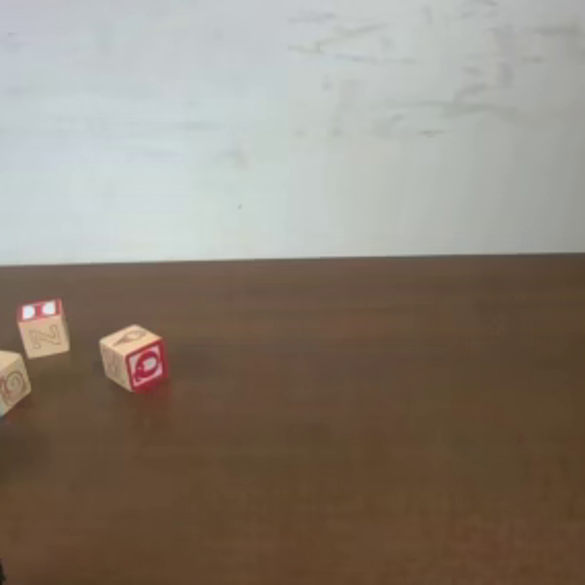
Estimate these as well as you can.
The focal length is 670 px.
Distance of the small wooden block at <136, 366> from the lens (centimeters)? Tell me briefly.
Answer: In camera coordinates, the small wooden block at <136, 366> has a depth of 43.8 cm.
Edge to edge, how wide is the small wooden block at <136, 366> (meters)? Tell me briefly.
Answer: To fit around the small wooden block at <136, 366>, the fingers should spread 0.042 m.
